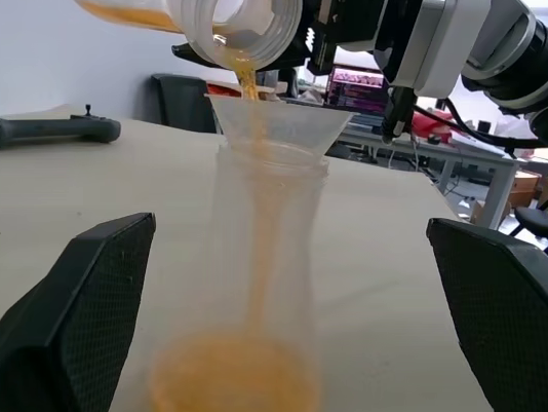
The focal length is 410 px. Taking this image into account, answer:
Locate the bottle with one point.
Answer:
[264, 264]

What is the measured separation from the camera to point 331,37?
0.199 meters

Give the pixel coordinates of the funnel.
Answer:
[279, 120]

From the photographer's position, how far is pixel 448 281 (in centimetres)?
9.3

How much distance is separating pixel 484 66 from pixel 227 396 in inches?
10.90

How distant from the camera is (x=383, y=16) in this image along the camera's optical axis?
19.7 centimetres

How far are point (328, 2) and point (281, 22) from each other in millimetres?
35

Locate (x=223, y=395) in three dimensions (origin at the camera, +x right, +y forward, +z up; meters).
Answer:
(-0.026, 0.205, -0.097)

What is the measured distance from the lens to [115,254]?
7.5cm

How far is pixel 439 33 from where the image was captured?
0.192 meters

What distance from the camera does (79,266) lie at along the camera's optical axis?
0.216 ft

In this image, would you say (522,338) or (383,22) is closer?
(522,338)

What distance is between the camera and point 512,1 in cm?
25.6

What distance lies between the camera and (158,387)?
0.202m

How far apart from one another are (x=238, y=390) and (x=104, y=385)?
156mm

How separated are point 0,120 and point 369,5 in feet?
1.765

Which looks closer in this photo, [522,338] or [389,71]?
[522,338]

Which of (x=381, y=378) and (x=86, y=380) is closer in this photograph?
(x=86, y=380)

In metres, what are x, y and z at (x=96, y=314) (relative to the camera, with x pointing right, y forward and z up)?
(-0.029, 0.066, -0.018)
